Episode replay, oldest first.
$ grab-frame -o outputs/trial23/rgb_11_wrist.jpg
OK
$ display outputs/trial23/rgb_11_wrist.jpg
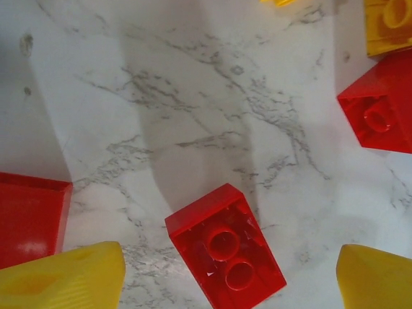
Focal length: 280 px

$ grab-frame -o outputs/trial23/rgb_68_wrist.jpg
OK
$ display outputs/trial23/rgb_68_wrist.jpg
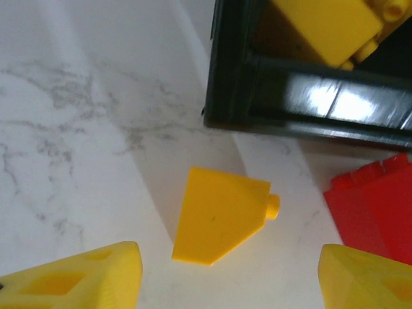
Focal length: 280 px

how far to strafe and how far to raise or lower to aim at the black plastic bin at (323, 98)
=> right by 0.032 m, up by 0.045 m
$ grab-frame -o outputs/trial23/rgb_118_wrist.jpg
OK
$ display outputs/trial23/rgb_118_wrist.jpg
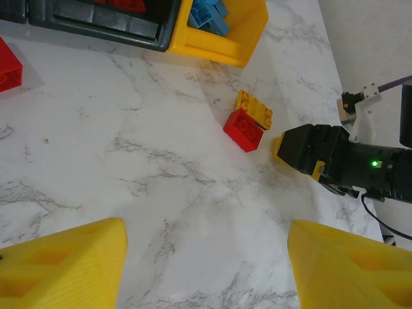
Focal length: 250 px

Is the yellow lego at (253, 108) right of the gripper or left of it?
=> right
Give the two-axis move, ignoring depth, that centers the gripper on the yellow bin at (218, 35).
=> right by 0.011 m, up by 0.046 m
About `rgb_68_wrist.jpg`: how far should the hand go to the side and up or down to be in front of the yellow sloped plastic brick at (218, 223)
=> left by 0.004 m, up by 0.011 m
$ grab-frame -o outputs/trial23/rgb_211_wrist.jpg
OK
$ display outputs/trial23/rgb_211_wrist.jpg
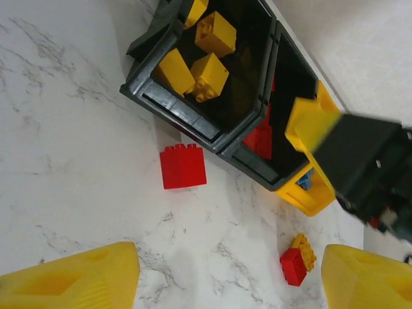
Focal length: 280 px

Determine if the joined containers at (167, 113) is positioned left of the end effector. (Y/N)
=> Y
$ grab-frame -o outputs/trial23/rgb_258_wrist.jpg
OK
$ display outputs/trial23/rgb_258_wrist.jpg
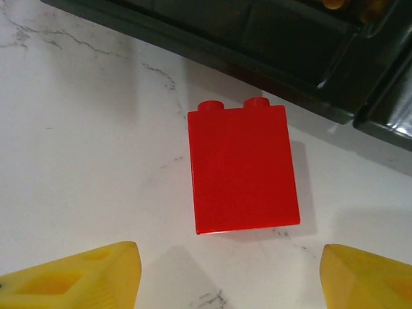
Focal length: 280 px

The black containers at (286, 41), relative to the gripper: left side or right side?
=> right
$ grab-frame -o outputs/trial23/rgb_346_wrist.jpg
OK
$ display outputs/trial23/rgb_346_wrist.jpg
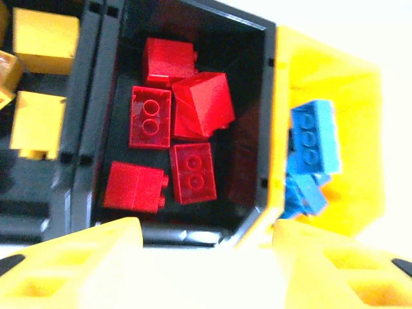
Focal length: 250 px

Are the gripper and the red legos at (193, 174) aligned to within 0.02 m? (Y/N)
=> N
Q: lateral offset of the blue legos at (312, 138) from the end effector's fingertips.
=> right by 0.090 m
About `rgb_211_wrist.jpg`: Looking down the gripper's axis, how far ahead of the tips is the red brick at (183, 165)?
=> 0.169 m
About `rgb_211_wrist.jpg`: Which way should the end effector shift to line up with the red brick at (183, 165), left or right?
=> left
